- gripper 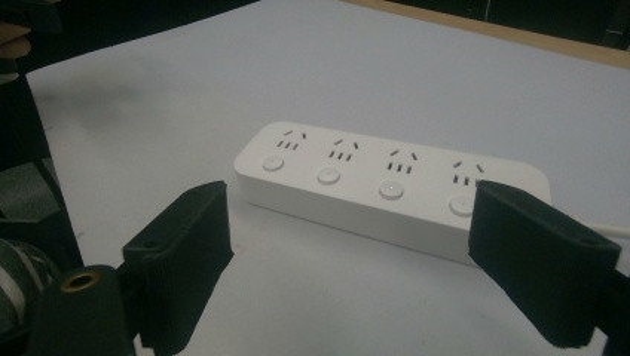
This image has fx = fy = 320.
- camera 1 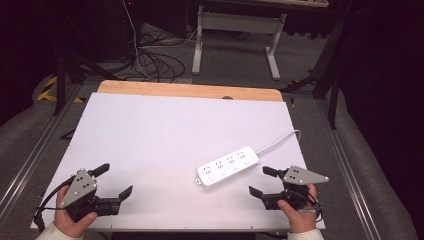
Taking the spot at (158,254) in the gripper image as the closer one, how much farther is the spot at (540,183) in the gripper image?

Approximately 0.130 m.

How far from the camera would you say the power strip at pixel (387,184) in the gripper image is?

0.202 m or so.

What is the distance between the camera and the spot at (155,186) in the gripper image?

Around 0.269 m.

